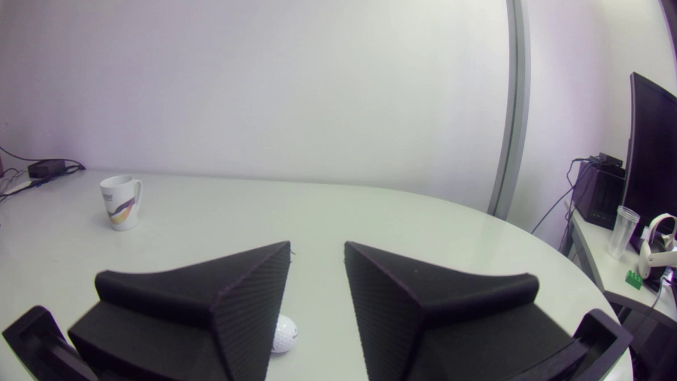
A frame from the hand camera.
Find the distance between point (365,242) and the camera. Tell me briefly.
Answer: Its depth is about 0.482 meters.
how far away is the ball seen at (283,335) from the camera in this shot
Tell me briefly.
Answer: 0.222 meters.
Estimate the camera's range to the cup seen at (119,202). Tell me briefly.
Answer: That's 0.366 meters.
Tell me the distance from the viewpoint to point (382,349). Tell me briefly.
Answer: Point (382,349) sits about 0.079 meters away.
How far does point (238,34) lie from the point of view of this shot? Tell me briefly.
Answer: 0.643 meters, roughly.
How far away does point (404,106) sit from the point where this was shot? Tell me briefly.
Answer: It's roughly 0.767 meters from the lens.
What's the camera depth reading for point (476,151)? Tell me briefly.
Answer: Close to 0.836 meters.
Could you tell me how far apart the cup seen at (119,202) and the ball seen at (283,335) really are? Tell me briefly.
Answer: Roughly 0.413 meters.
